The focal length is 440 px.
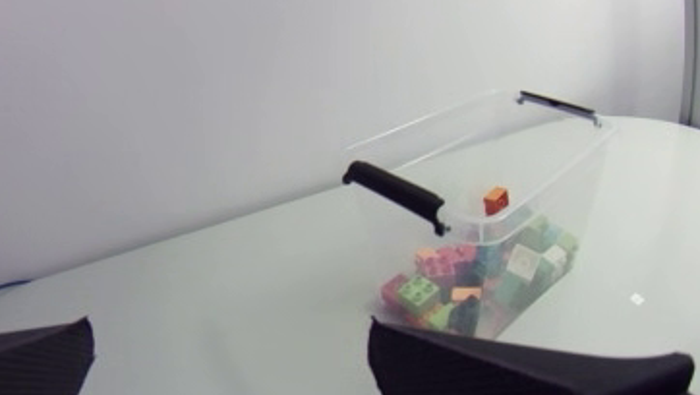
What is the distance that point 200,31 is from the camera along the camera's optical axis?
1.851ft

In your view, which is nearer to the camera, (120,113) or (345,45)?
(120,113)

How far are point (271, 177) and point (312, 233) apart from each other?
0.436 ft

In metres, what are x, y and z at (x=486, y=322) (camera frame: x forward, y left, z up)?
(0.395, -0.135, -0.114)

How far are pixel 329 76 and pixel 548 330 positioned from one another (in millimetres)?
479

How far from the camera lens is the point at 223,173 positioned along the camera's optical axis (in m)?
0.664

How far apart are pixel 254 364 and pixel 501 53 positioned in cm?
71.6

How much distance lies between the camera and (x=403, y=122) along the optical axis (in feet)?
2.517

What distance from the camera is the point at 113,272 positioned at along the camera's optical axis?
58.4 cm

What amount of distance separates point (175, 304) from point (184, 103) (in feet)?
0.953

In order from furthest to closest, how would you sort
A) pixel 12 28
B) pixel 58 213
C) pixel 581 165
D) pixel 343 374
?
pixel 58 213 > pixel 12 28 > pixel 343 374 > pixel 581 165

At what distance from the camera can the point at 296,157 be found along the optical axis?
70.7 cm

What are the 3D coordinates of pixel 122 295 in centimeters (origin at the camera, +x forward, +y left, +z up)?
(53.3, 30.8, -13.6)

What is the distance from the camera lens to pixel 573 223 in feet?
1.385

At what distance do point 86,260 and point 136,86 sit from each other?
0.999 ft

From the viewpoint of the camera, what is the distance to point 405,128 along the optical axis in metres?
0.481

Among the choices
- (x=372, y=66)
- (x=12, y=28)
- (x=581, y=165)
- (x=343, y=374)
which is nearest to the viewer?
(x=581, y=165)

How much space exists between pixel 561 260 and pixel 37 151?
2.326 ft

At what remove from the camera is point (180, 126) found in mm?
606

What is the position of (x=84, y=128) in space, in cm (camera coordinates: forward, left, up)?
(54.2, 37.6, 10.5)

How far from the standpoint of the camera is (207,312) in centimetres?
49.4

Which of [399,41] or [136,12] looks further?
[399,41]

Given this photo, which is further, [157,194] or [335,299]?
[157,194]
